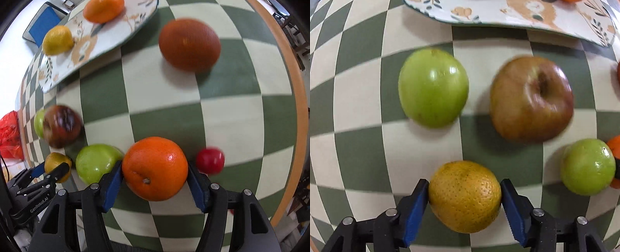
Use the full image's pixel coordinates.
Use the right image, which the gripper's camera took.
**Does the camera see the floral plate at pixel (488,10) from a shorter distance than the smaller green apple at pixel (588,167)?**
No.

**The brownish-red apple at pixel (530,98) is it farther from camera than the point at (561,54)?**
No.

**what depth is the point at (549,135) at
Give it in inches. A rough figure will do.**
4 inches.

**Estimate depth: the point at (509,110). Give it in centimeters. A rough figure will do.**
9 centimeters.

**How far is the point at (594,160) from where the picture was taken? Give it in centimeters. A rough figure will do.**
9 centimeters.

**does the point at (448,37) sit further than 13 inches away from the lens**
No.

